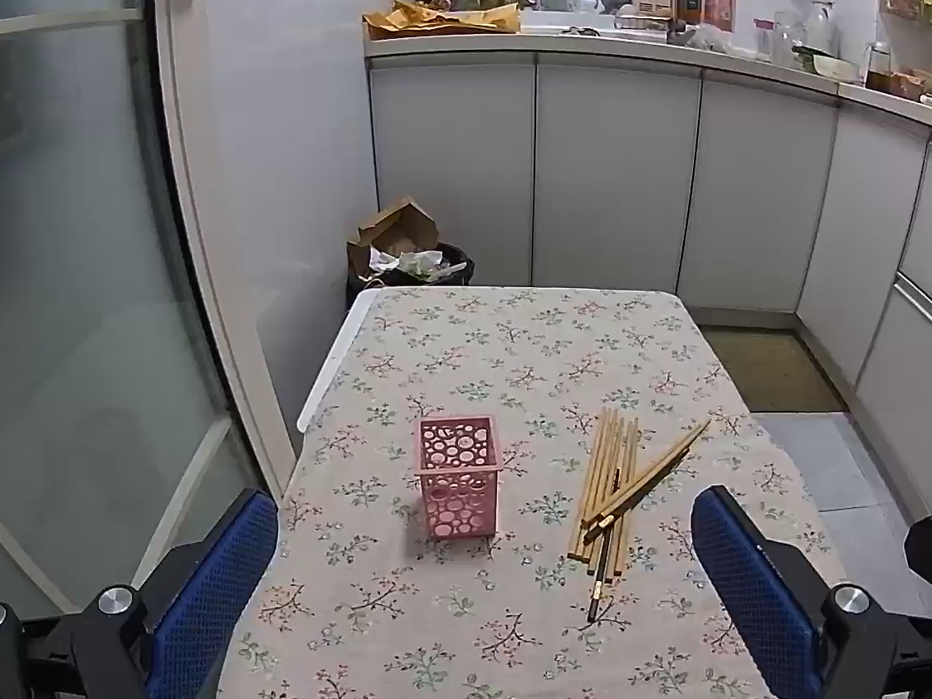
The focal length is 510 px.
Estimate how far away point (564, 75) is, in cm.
105.8
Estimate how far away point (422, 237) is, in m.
1.160
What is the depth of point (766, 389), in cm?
117.7
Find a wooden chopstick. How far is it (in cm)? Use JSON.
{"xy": [604, 519], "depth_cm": 48.9}
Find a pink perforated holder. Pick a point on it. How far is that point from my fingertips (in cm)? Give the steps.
Where the fingertips would meet: pixel (486, 486), depth ≈ 13.1 cm
Pink perforated holder: pixel (456, 447), depth ≈ 50.8 cm
Forward = object depth - fingertip depth = 50.8 - 13.1 = 37.7 cm
Right of the fingertips ≈ -3.0 cm
Down from the fingertips ≈ 6.0 cm
Total distance = sqrt(forward^2 + right^2 + down^2) = sqrt(37.7^2 + (-3.0)^2 + 6.0^2) = 38.3 cm
